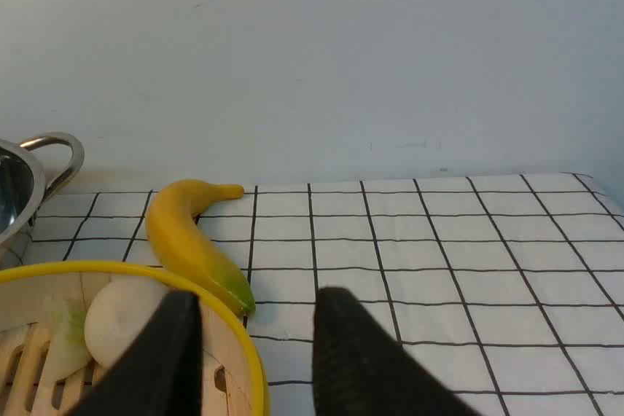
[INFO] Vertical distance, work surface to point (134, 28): 15cm.
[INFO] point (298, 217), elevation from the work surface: 0cm.
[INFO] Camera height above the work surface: 27cm.
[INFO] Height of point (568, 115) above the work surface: 5cm.
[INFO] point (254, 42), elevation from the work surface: 13cm.
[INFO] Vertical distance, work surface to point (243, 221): 0cm.
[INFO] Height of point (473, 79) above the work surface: 9cm.
